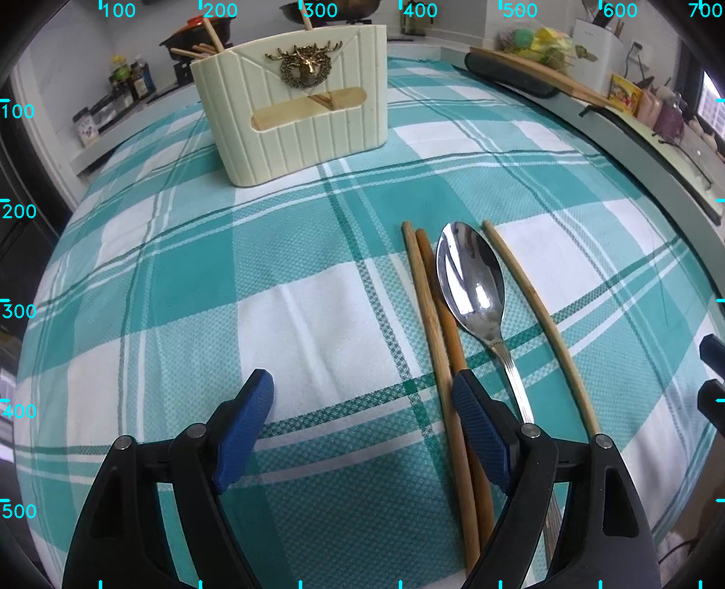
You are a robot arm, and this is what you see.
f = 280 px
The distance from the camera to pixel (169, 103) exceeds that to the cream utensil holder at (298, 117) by 0.219 meters.
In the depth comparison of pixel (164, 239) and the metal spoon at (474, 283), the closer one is the metal spoon at (474, 283).
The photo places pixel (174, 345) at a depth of 0.139 meters.
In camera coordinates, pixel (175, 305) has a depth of 0.154 meters.
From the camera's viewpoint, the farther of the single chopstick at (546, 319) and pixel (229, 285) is pixel (229, 285).
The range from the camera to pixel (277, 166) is 0.211 meters.
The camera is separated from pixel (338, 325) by 0.141 meters.
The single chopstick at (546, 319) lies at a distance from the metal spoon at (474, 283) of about 0.051 meters.
